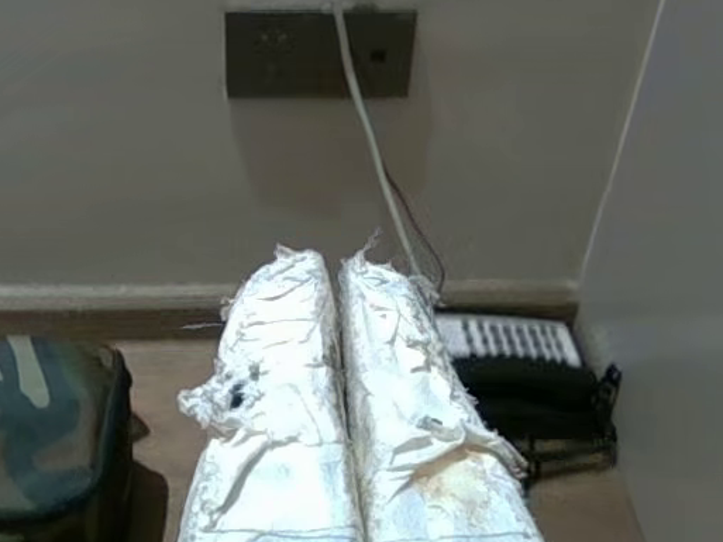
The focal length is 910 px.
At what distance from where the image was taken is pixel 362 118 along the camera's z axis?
3.013 feet

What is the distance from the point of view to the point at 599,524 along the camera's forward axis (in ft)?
3.02

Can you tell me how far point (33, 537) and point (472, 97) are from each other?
1.896 ft

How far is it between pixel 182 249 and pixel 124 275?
7.7 centimetres

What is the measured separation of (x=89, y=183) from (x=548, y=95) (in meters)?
0.47

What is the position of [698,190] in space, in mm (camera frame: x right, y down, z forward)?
(282, -66, 817)

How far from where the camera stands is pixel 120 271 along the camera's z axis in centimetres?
101.2

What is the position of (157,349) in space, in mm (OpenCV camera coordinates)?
(-242, 94, 1054)

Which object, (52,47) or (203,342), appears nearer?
(52,47)

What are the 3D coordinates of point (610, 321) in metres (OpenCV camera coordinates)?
(0.261, 0.056, 1.000)

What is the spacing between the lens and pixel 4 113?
2.852 feet

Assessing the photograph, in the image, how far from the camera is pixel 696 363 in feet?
2.66

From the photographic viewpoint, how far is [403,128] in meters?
0.94

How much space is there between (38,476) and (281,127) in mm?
417

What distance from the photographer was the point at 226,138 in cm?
91.7

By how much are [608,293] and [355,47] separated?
0.38m

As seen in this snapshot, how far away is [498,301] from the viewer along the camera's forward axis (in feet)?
3.59

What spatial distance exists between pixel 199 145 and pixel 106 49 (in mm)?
133

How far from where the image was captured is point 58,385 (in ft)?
2.50
